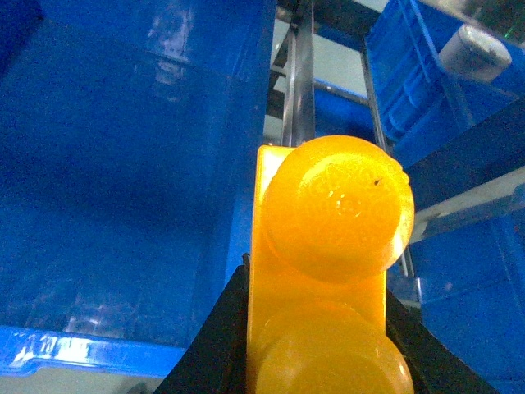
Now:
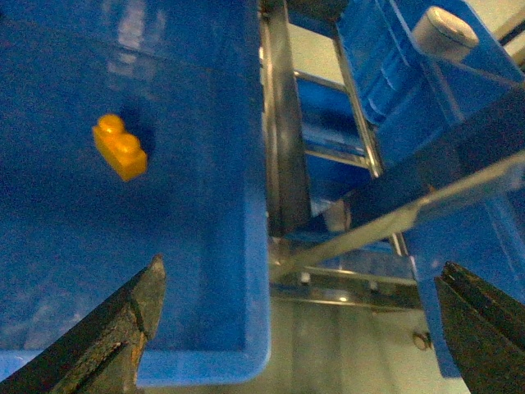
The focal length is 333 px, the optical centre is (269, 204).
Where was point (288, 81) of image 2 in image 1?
[307, 92]
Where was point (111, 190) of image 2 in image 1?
[121, 186]
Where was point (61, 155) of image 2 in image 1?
[80, 149]
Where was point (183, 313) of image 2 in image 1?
[175, 310]
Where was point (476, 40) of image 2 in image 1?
[509, 60]
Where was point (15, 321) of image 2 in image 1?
[19, 300]
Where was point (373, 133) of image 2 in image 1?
[391, 148]
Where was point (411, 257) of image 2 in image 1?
[417, 279]
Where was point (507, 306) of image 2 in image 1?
on the gripper
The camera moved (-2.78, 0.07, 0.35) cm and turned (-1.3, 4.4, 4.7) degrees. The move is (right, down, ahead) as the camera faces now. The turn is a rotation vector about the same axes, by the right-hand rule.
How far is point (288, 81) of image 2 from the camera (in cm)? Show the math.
Match in image 1: (307, 92)
Lens distortion: small
With the camera's turn undone = (307, 92) rotated by (1.3, -4.4, -4.7) degrees = (272, 82)
Disparity in x = 272 − 288 = -16 px
Pixels from centre = 272 − 269 = 3 px
Depth = (focal length × move right − pixels from centre × move ahead) ÷ disparity = (333 × (-2.78) − 3 × 0.35) ÷ (-16) = (-925.74 − 1.05) ÷ (-16) = -926.79 ÷ (-16) = 57.9 cm
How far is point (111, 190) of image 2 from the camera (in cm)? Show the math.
Match in image 1: (121, 186)
Lens distortion: small
With the camera's turn undone = (121, 186) rotated by (1.3, -4.4, -4.7) degrees = (88, 191)
Disparity in x = 88 − 111 = -23 px
Pixels from centre = 88 − 269 = -181 px
Depth = (focal length × move right − pixels from centre × move ahead) ÷ disparity = (333 × (-2.78) − (-181) × 0.35) ÷ (-23) = (-925.74 − (-63.35)) ÷ (-23) = -862.39 ÷ (-23) = 37.5 cm
